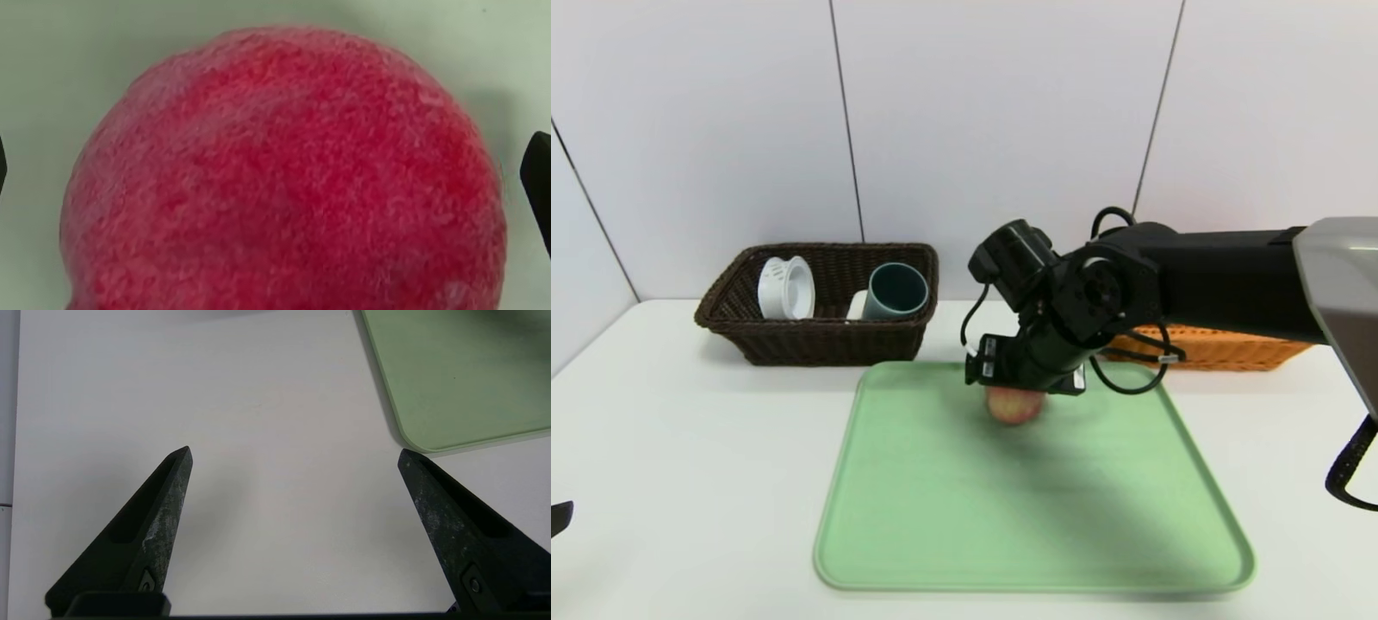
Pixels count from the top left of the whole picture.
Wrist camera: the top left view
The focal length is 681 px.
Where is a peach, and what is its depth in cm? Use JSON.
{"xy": [284, 243], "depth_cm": 7.8}
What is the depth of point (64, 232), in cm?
9.0
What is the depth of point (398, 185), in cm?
8.2
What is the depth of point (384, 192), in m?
0.082
